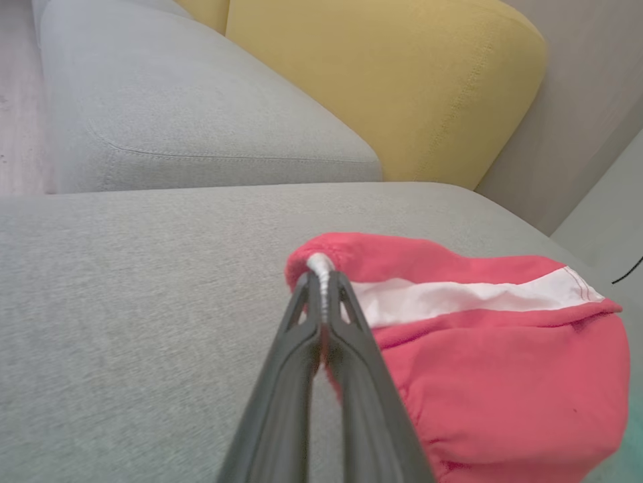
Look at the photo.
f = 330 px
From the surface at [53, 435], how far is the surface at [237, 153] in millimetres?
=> Approximately 433mm.
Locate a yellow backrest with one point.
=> [388, 73]
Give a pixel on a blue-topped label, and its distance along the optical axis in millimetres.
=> No blue-topped label in view.
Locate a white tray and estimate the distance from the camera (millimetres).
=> Not found.
